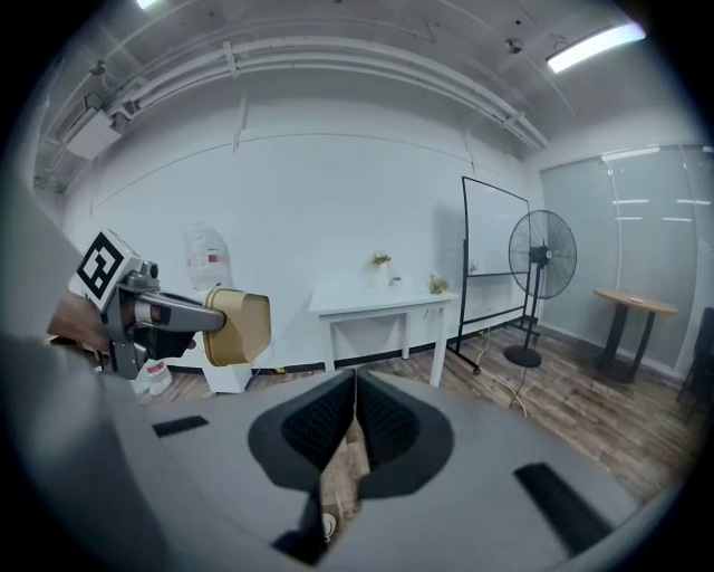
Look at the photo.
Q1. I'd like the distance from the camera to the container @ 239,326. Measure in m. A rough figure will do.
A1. Around 0.19 metres

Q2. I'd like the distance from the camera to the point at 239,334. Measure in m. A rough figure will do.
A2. Around 0.19 metres

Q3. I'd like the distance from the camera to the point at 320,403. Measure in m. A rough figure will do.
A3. Around 0.07 metres

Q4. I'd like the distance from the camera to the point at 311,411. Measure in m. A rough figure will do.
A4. Around 0.07 metres

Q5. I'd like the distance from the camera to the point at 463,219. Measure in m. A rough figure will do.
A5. Around 1.59 metres

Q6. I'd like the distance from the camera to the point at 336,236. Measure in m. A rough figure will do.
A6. Around 1.33 metres

